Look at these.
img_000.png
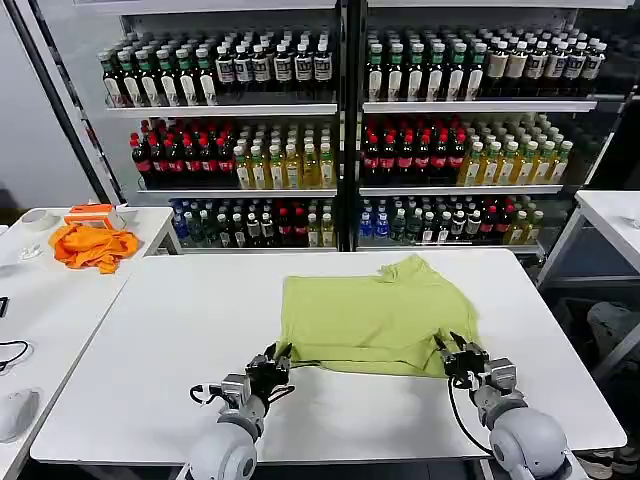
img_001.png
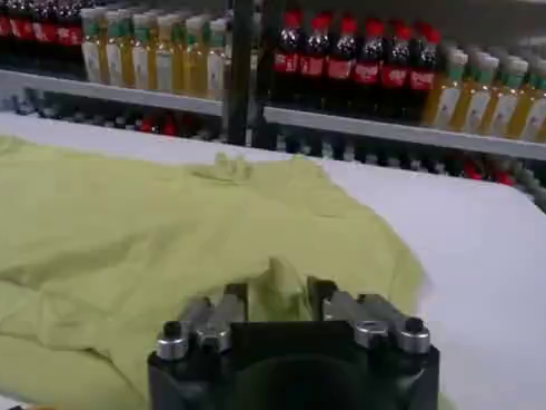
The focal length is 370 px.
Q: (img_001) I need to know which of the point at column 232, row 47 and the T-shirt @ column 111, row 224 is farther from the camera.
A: The point at column 232, row 47
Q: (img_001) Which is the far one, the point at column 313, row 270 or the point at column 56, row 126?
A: The point at column 56, row 126
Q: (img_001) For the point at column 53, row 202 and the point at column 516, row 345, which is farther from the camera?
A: The point at column 53, row 202
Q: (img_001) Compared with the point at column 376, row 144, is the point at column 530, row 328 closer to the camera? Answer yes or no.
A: Yes
